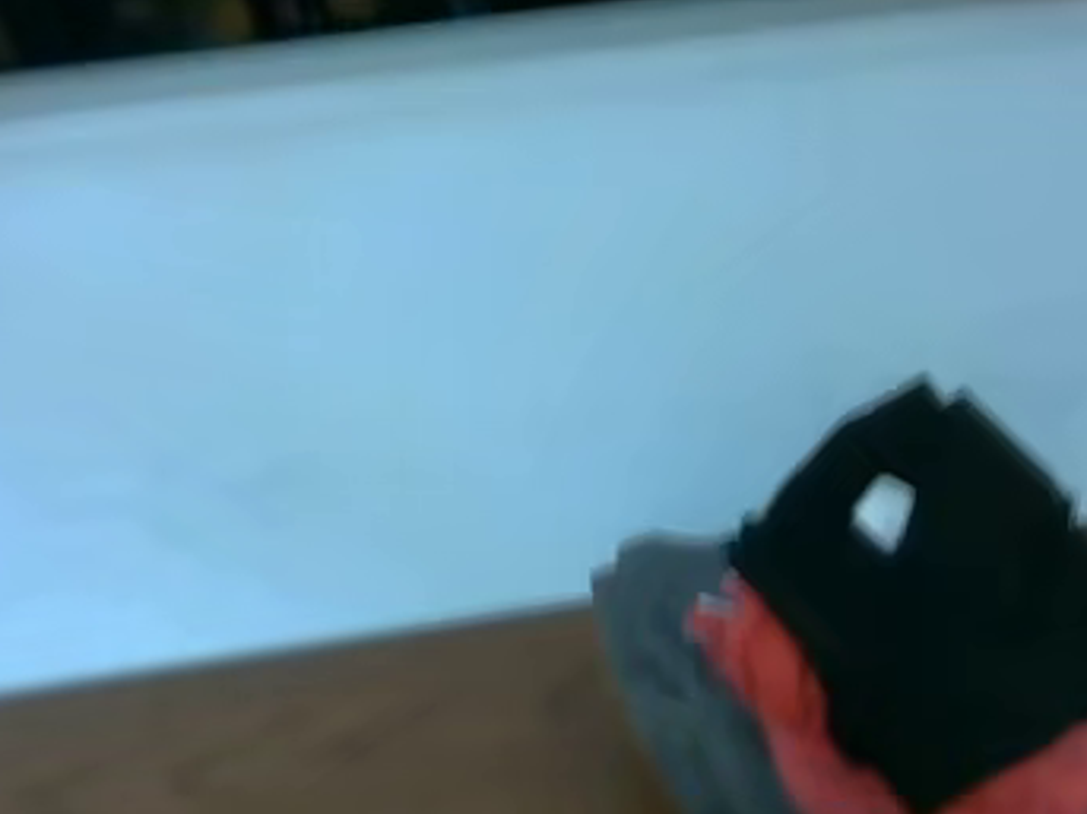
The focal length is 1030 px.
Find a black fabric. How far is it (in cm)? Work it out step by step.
Position in the image: (971, 635)
Endpoints: (807, 463), (1057, 736)
Size in the image = √((1057 − 807)² + (736 − 463)²) = 370 px
Actual size ≈ 18.8 cm
Depth = focal length × actual size ÷ size in the image = 1030 × 18.8 ÷ 370 = 52.3 cm
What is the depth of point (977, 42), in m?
0.553
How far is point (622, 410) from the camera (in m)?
0.656
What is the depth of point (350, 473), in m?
0.650
